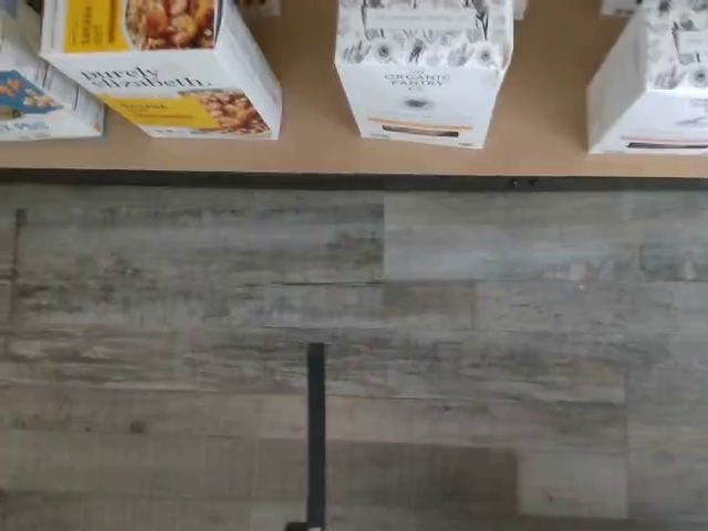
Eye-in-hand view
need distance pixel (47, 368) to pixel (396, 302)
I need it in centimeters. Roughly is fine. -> 40 cm.
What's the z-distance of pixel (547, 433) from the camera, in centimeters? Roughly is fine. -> 68 cm.
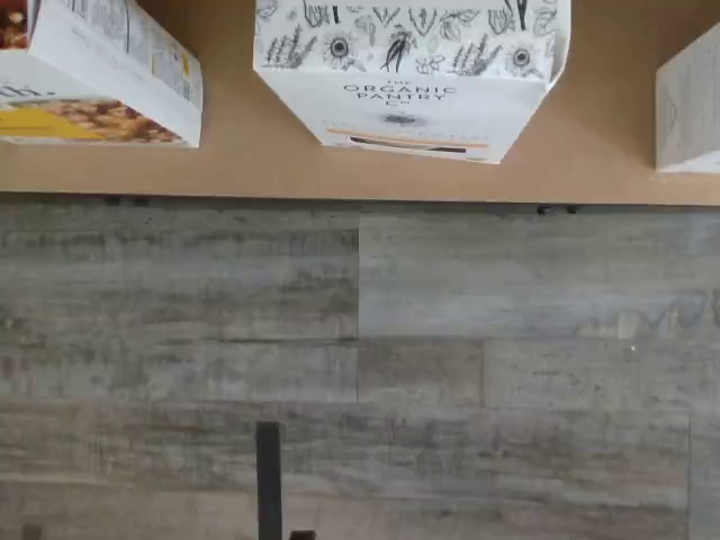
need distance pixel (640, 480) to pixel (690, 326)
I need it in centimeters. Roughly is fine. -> 12 cm.
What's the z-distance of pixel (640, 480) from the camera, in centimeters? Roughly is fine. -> 51 cm.
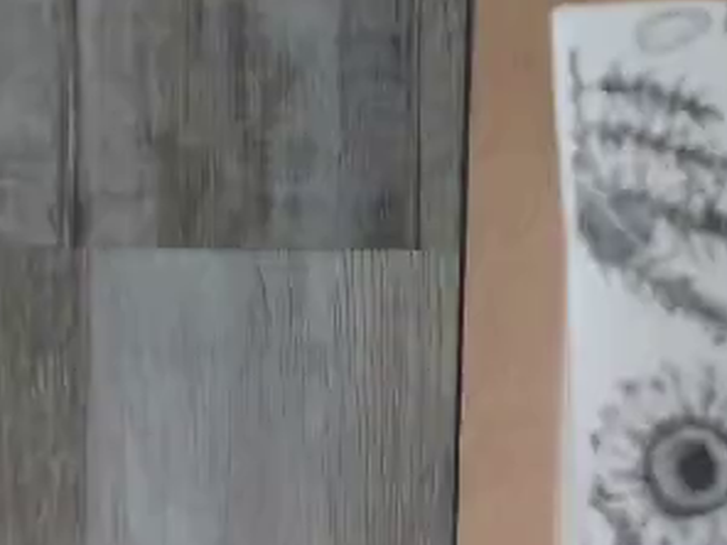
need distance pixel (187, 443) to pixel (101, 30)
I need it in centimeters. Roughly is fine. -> 10 cm.
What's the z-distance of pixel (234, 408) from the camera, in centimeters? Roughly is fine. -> 37 cm.
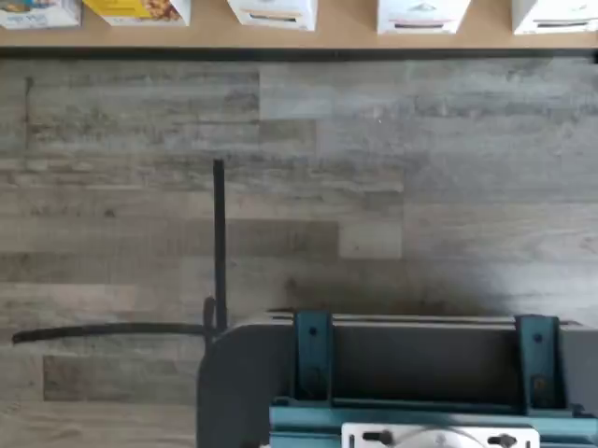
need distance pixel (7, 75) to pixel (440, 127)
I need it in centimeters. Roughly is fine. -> 77 cm.
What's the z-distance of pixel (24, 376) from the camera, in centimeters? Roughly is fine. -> 101 cm.
